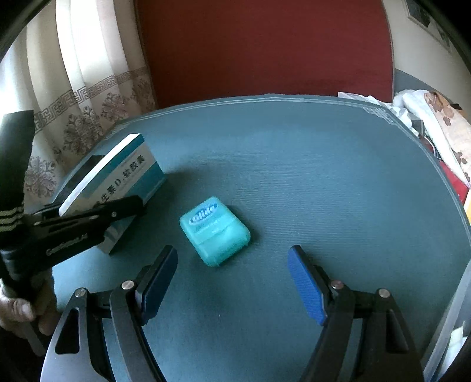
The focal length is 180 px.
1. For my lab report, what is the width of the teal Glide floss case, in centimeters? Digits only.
3.6
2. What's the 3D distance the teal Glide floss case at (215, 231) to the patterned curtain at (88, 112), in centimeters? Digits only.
58.3
